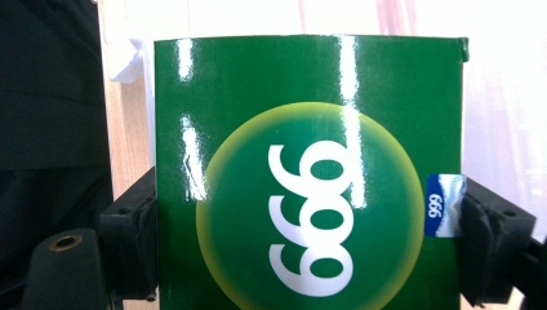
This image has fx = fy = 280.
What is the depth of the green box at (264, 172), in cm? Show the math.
Actual size ≈ 7.6 cm
Endpoints: (158, 172), (458, 172)
Size in the image = 458 - 158 = 300 px
Distance from the camera = focal length * actual size / size in the image = 280 * 7.6 / 300 = 7.1 cm
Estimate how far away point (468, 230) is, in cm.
7.0
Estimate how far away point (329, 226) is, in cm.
6.8
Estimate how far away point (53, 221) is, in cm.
24.5
